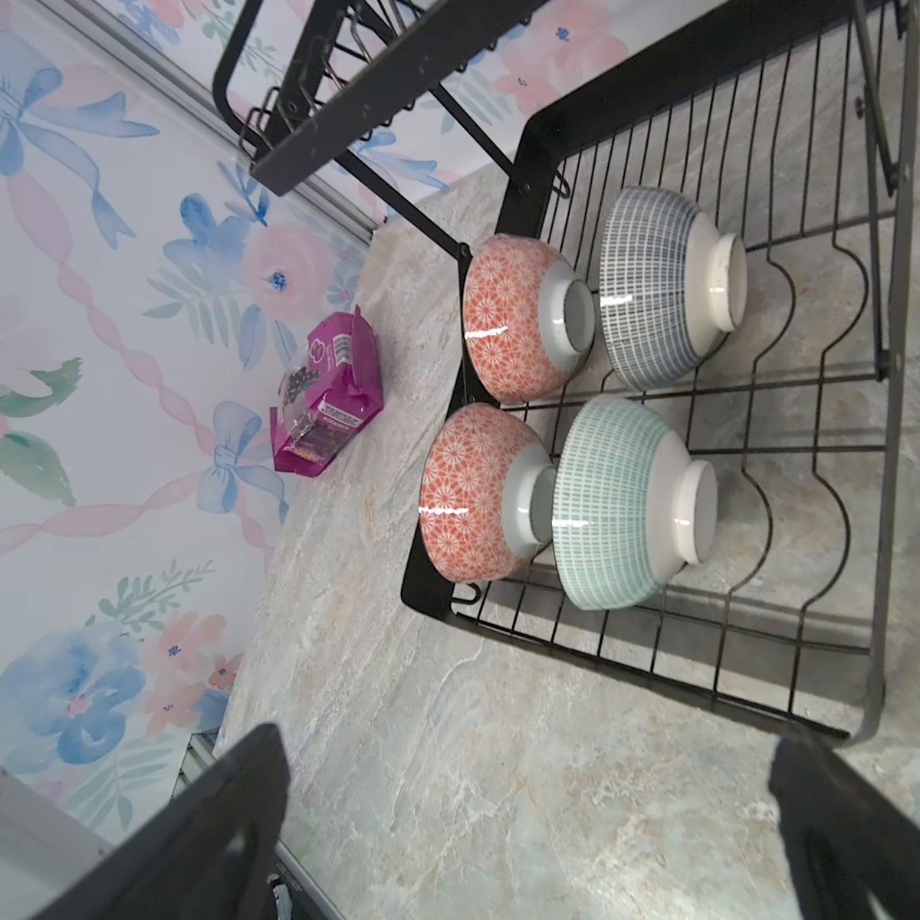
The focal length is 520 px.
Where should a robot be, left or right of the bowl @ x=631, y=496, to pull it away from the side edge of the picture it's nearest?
left
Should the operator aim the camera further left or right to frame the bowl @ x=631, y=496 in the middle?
right
